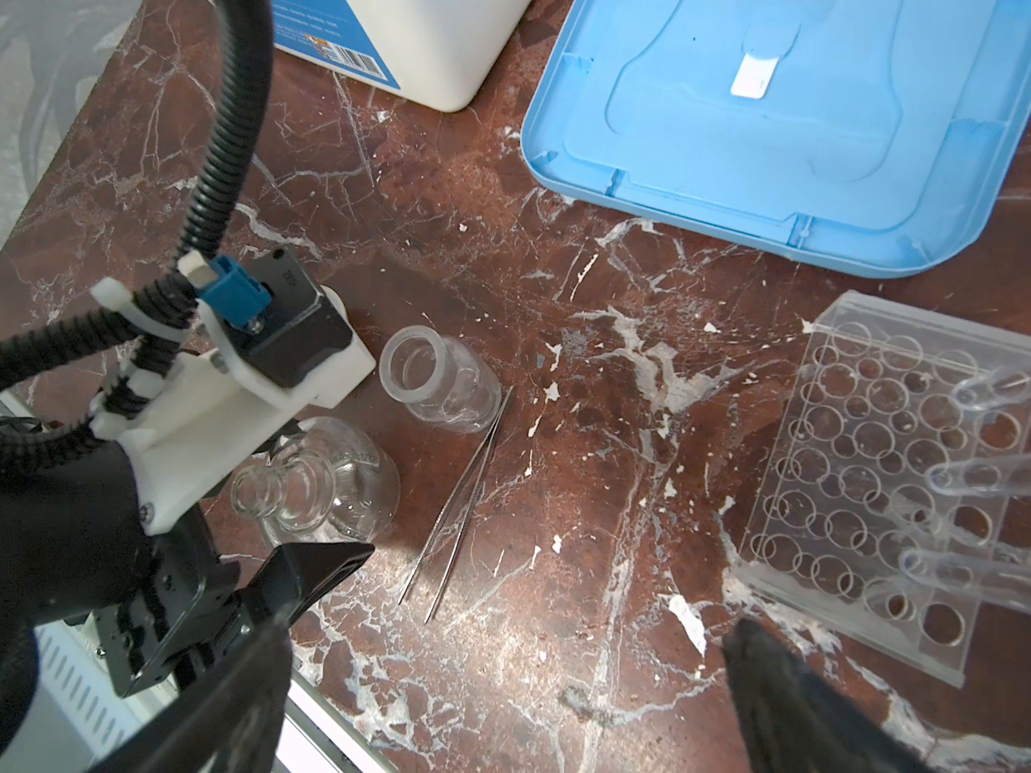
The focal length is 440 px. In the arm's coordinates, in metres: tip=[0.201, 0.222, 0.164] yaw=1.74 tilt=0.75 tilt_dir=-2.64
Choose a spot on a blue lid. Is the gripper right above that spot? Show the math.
Blue lid: pixel (813, 130)
Going straight down, the gripper lands at: (582, 554)
Gap right in the image ≈ 0.141 m
Gap up in the image ≈ 0.215 m
Image right, in the arm's axes = (cos(yaw), sin(yaw)) = (cos(1.74), sin(1.74)) = (-0.168, 0.986)
Image up, in the arm's axes = (-sin(yaw), cos(yaw)) = (-0.986, -0.168)
Move = gap right · image right + gap up · image up = 0.141 · (-0.168, 0.986) + 0.215 · (-0.986, -0.168) = (-0.236, 0.103) m
New position = tip + move = (0.201, 0.222) + (-0.236, 0.103) = (-0.035, 0.325) m
Length of the move = √((-0.236)² + 0.103²) = 0.257 m
Lined up (within 0.02 m)? 0.257 ≥ 0.02, so no
